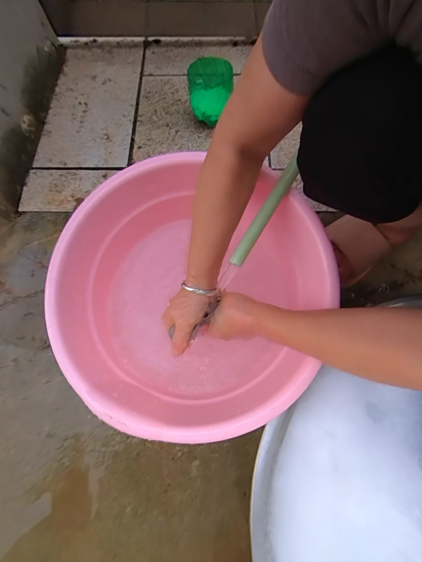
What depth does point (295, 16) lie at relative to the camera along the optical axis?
174 mm

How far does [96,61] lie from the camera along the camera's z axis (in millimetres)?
724

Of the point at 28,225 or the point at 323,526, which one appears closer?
the point at 323,526

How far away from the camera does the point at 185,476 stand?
0.457 meters

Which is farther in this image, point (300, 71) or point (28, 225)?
point (28, 225)

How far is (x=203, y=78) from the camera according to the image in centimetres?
56.6

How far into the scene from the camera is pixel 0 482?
45.6 cm

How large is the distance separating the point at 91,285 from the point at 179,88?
1.844ft

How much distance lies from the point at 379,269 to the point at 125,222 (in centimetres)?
49.4

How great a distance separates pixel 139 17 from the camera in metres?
0.697

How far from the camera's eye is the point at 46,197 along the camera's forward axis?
56.1 cm

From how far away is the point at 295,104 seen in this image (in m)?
0.219

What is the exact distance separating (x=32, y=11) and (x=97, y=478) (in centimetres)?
101.1

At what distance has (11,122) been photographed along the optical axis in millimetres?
549

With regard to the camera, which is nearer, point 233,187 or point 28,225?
point 233,187

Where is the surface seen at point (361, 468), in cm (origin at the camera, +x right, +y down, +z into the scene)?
(18.7, 23.3, 32.8)

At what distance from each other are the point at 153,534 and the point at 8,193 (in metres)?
0.680

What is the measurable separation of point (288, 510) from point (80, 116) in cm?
84.7

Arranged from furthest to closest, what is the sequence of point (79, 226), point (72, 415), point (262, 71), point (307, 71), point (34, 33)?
point (34, 33), point (72, 415), point (79, 226), point (262, 71), point (307, 71)

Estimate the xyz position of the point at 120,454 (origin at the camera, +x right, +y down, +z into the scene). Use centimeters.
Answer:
(-16.0, 30.6, 46.6)

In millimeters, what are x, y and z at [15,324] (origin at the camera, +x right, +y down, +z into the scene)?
(-396, 88, 536)

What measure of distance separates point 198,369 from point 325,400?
19.2 centimetres

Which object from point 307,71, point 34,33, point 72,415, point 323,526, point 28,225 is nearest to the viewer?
point 307,71
